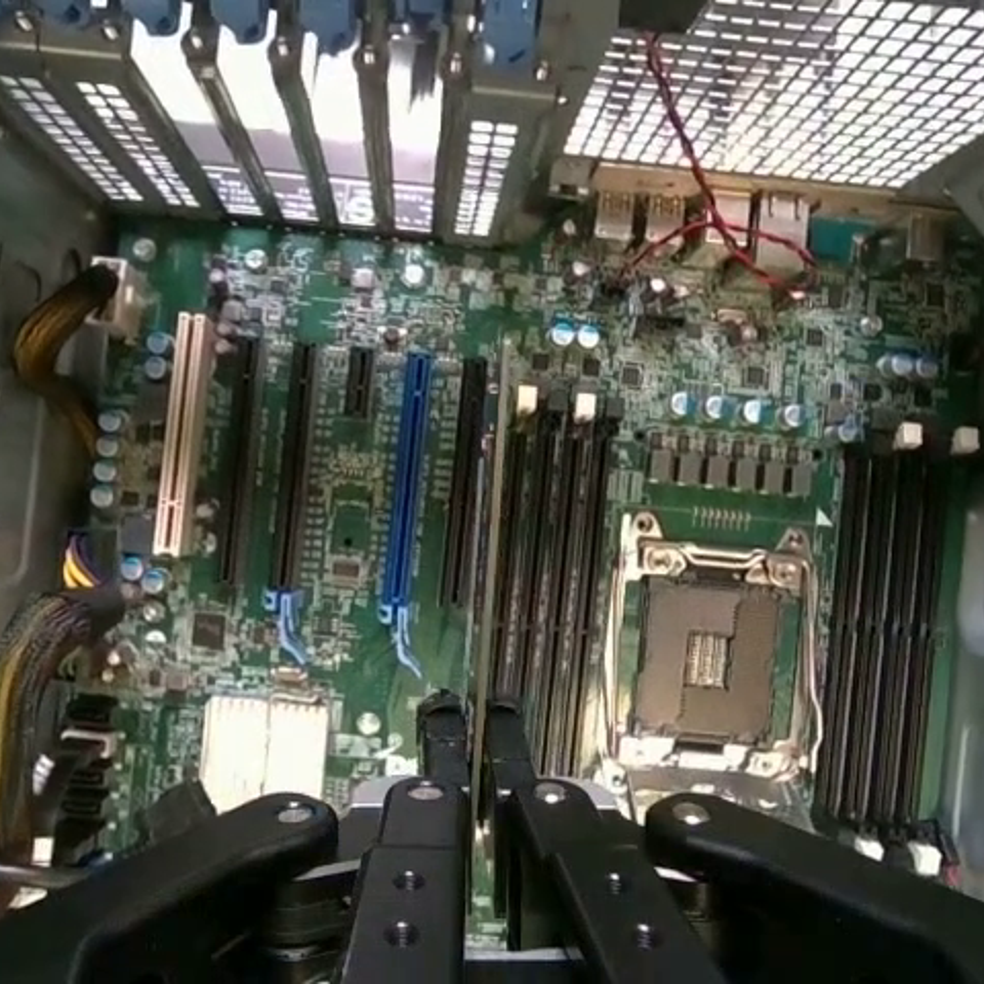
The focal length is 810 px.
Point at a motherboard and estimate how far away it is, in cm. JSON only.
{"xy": [568, 476], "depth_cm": 29.2}
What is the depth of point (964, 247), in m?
0.297
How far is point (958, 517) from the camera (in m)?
0.296
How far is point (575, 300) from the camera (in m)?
0.297
